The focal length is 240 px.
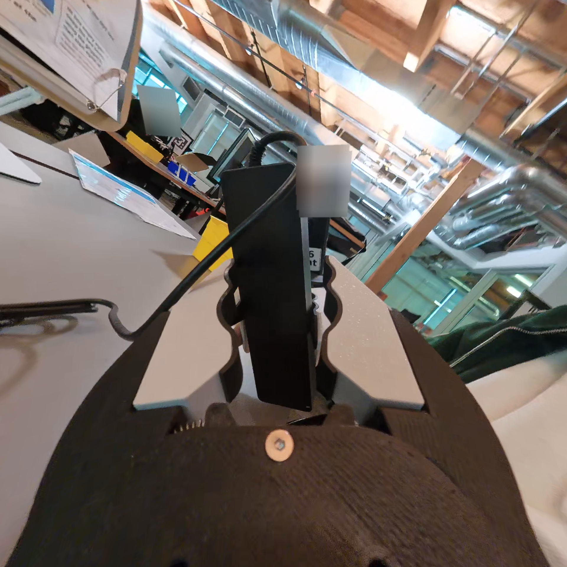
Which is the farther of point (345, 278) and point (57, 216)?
point (57, 216)

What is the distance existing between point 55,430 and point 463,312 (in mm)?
4439

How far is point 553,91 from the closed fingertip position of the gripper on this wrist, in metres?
3.166

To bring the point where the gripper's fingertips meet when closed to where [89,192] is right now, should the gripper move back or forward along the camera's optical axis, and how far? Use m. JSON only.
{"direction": "forward", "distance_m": 0.309}

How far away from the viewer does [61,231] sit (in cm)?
29.2

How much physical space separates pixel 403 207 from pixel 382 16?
2.638m

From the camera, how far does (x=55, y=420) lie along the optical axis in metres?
0.134

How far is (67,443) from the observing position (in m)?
0.054

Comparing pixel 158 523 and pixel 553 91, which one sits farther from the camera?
pixel 553 91

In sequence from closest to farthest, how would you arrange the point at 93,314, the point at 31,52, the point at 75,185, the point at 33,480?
the point at 33,480 < the point at 93,314 < the point at 31,52 < the point at 75,185

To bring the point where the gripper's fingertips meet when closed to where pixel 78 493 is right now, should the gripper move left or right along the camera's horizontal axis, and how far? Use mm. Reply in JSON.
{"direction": "left", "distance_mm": 40}

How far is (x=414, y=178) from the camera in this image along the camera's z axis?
3.856 m

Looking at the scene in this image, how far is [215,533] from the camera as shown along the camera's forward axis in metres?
0.039

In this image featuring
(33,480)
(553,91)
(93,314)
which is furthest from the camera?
(553,91)

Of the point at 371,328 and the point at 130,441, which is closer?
the point at 130,441

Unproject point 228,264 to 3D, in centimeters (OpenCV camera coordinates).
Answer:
(-2.9, -1.0, 12.4)

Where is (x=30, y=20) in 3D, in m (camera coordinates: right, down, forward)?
(-0.266, -0.276, 0.250)

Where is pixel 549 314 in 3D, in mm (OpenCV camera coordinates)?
(345, 40, 308)

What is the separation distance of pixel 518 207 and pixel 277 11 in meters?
3.023

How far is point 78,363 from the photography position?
17.1cm

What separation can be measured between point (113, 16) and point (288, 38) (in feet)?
10.326

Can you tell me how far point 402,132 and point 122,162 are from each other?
386.3cm

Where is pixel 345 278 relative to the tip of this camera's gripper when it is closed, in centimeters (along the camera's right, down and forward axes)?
(2.9, 1.2, -4.1)

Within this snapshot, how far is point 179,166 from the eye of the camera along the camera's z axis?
2644mm

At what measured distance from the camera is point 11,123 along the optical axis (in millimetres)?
2771

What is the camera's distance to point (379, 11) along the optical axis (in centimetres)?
255.6

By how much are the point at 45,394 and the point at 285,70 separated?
604.2 cm
